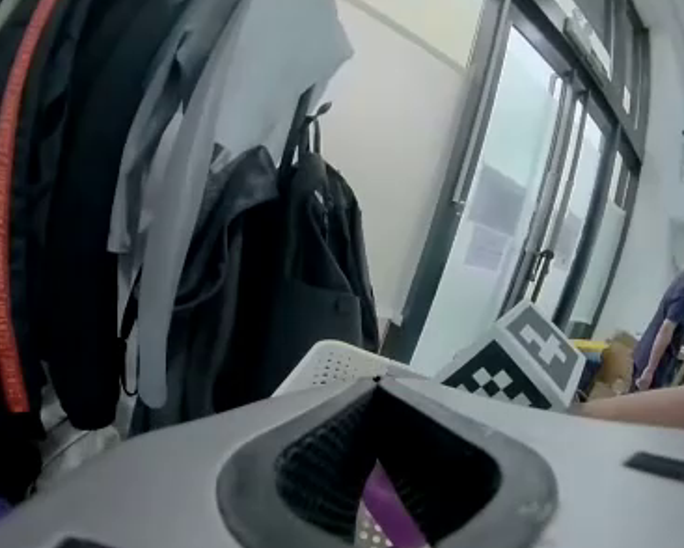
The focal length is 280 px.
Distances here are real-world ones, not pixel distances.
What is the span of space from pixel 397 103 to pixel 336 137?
0.30 m

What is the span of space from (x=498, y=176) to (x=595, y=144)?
1.28 metres

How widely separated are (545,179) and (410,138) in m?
1.01

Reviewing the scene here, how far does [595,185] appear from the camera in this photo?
5.505ft

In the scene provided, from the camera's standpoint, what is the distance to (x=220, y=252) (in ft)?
1.34

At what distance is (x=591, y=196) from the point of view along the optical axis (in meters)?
1.69

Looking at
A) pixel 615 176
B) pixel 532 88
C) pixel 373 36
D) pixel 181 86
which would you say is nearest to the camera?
pixel 181 86

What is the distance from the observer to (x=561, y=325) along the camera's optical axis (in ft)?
6.32

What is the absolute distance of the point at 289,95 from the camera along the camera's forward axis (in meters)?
0.45

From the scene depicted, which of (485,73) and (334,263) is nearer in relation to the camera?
(334,263)

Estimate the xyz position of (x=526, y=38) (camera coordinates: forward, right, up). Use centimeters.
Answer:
(104.8, 101.2, 130.2)

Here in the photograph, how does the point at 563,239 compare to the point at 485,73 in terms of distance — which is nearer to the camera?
the point at 485,73

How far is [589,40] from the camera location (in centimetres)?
106.6

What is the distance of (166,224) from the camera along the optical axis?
0.935 ft

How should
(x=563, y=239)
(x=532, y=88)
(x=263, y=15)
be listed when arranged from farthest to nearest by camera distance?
(x=563, y=239), (x=532, y=88), (x=263, y=15)

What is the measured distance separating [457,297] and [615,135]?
6.804 feet

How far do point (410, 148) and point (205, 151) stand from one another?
3.139 ft

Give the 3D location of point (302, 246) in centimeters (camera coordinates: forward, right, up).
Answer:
(40.3, -5.7, 3.9)

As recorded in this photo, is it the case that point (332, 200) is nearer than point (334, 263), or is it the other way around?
point (334, 263)

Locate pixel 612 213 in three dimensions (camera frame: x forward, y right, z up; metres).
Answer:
(1.922, 2.525, 0.510)

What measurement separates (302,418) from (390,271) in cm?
116.4

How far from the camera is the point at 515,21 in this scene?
0.98m

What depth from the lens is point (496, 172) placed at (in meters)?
1.25
